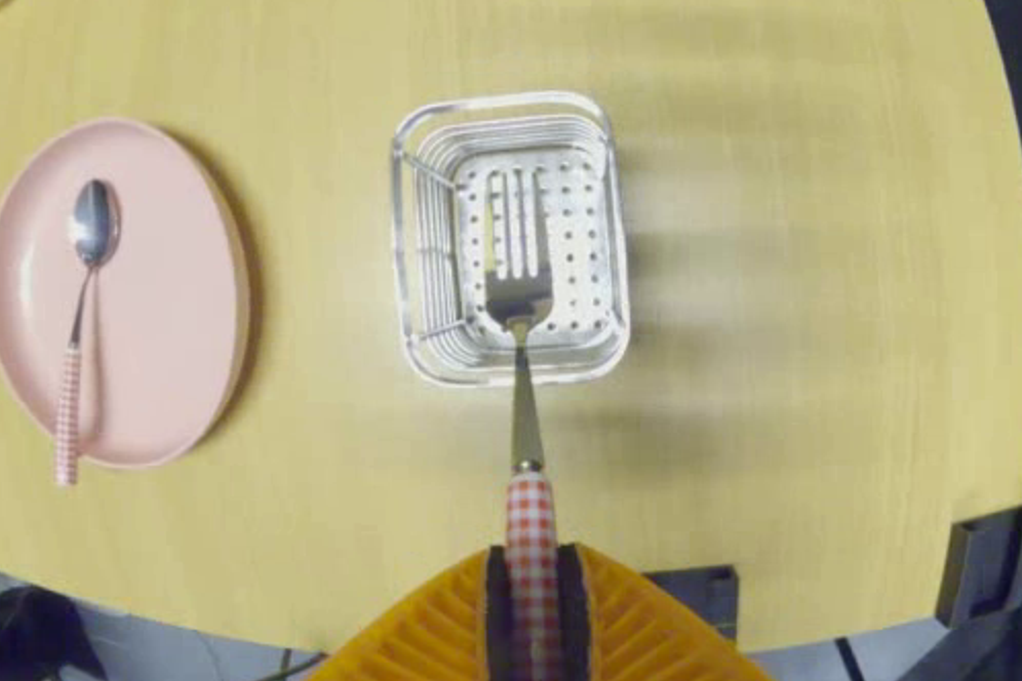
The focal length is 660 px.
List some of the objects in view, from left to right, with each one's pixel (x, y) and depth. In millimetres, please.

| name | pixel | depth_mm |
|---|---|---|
| spoon with checkered handle | [93, 220] | 314 |
| silver metal basket | [444, 152] | 256 |

